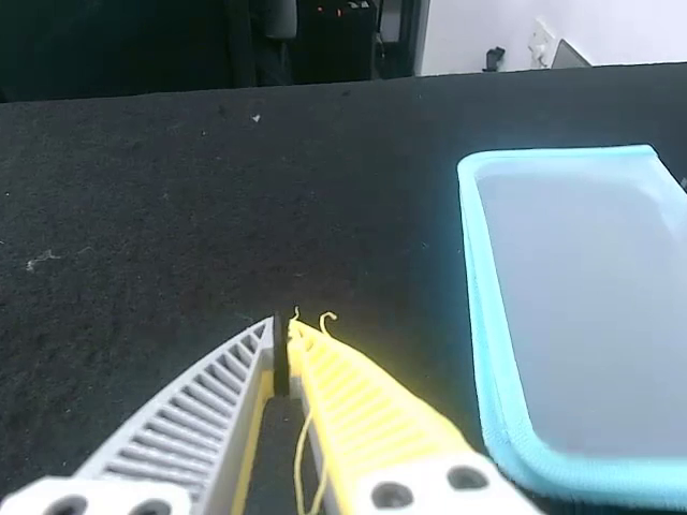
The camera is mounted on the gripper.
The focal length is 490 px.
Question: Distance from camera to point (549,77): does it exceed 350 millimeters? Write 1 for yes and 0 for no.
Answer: 1

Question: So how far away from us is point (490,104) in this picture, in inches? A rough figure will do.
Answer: 17 inches

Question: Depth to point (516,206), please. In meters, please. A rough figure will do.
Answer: 0.32 meters

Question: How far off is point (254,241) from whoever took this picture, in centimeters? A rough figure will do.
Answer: 31 centimeters

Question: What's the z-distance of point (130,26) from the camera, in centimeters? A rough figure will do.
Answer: 69 centimeters

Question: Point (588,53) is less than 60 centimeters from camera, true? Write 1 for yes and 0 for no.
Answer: 0

